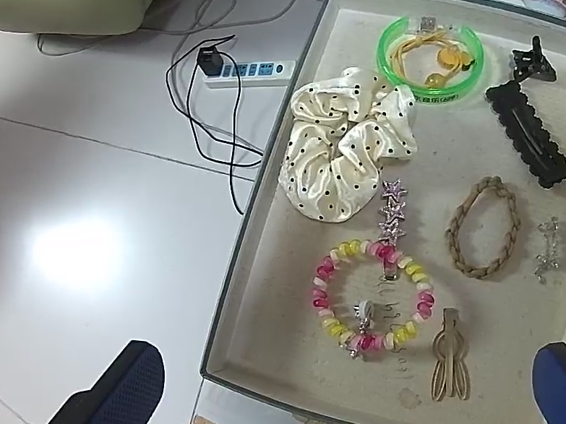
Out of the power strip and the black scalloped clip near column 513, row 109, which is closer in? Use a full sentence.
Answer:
Between the power strip and the black scalloped clip near column 513, row 109, the one closer to the camera is the black scalloped clip.
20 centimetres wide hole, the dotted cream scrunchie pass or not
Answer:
Yes
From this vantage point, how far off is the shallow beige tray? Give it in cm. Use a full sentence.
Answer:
From where the picture was taken, the shallow beige tray is about 27.1 centimetres away.
